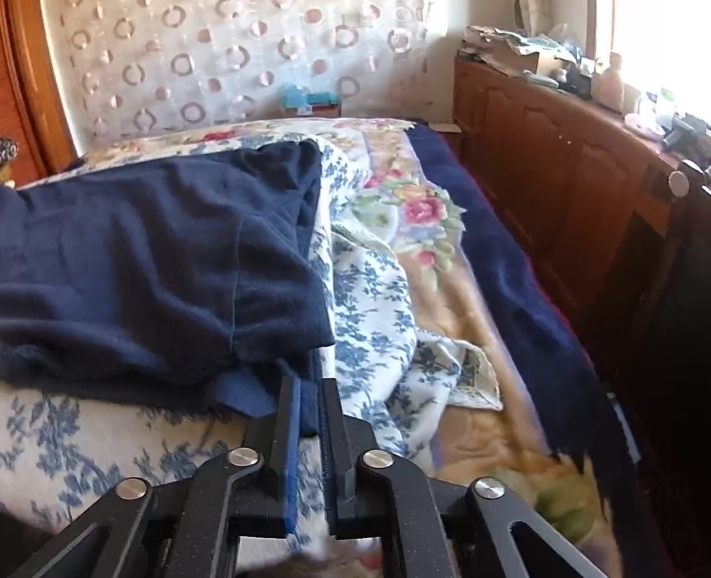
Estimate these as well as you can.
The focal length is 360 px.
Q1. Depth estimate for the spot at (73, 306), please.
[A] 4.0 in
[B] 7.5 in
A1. B

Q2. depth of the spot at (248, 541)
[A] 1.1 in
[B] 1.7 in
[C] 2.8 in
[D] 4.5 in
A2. D

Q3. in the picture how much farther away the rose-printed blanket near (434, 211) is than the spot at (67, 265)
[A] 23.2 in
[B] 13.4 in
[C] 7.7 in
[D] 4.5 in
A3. A

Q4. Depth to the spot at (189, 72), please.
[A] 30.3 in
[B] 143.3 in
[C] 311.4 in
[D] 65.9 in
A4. D

